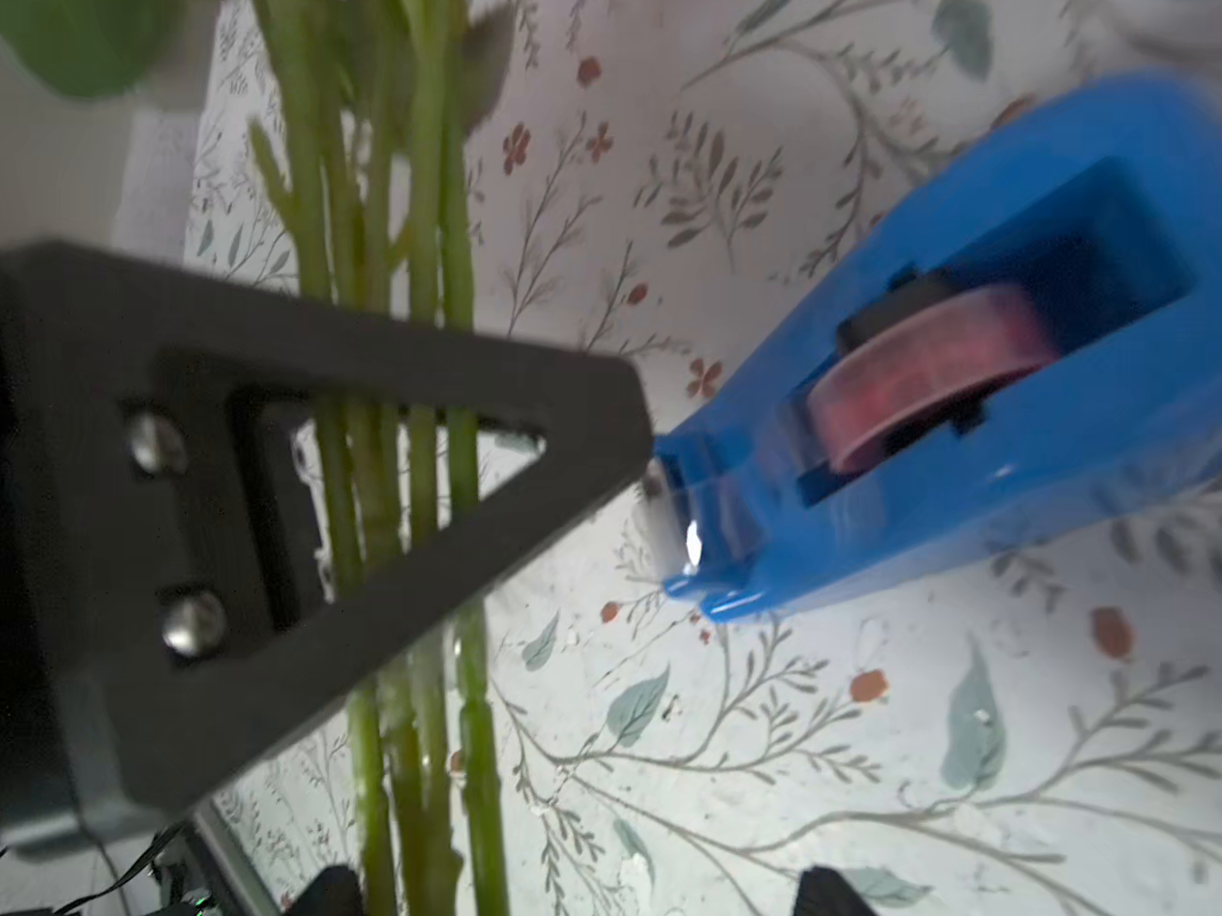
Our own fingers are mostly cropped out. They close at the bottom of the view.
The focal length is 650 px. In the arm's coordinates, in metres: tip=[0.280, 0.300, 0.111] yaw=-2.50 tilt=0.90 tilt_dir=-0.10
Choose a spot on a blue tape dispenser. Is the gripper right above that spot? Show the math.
Blue tape dispenser: at (1048, 350)
Going straight down, the gripper lands at: (839, 781)
Gap right in the picture ≈ 0.053 m
Gap up in the picture ≈ 0.079 m
Picture right, in the arm's axes = (cos(yaw), sin(yaw)) = (cos(-2.50), sin(-2.50)) = (-0.801, -0.598)
Picture up, in the arm's axes = (-sin(yaw), cos(yaw)) = (0.598, -0.801)
Move = gap right × picture right + gap up × picture up = 0.053 × (-0.801, -0.598) + 0.079 × (0.598, -0.801) = (0.005, -0.095) m
Goal = tip + move = (0.280, 0.300) + (0.005, -0.095) = (0.285, 0.205) m
Length of the move = √(0.005² + (-0.095)²) = 0.095 m
Lined up (within 0.02 m)? 0.095 ≥ 0.02, so no
